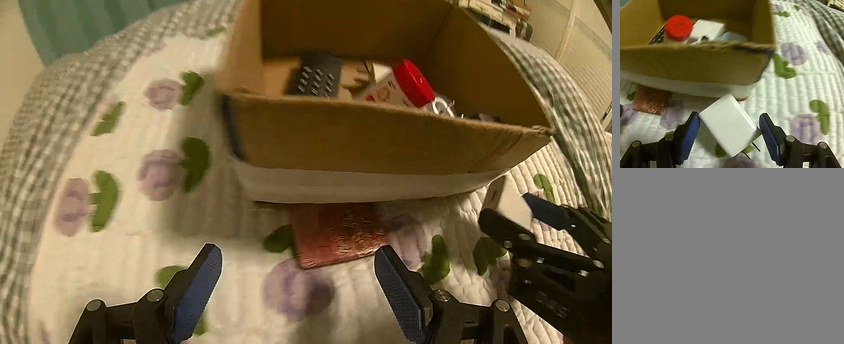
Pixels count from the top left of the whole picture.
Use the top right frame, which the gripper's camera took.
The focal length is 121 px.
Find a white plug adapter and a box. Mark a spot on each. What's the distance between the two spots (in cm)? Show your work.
White plug adapter: at (729, 125), depth ≈ 10.0 cm
Box: at (690, 65), depth ≈ 8.6 cm
Gap in the image plane ≈ 5.8 cm
Depth gap = 10.0 - 8.6 = 1.4 cm
Total distance = √(gap in the image plane² + depth gap²) = √(5.8² + 1.4²) = 6.0 cm
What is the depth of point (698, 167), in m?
0.117
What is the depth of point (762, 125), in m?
0.098
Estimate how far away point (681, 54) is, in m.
0.075
